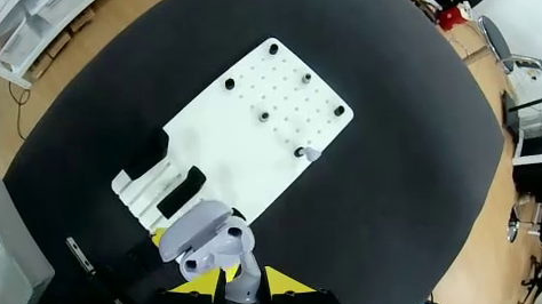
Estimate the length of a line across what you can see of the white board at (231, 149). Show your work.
Actual span: about 15.9 cm
Opposite edges: (191, 102), (275, 200)
Apparent span = sqrt((275 - 191)^2 + (200 - 102)^2) = 129 px
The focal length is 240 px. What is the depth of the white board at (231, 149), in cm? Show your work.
Depth = focal length * actual span / apparent span = 240 * 15.9 / 129 = 29.6 cm
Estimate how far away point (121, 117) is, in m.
0.283
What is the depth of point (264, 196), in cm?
28.4
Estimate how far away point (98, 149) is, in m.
0.279
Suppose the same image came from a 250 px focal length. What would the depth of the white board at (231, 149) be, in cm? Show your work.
Depth = focal length * actual span / apparent span = 250 * 15.9 / 129 = 30.8 cm
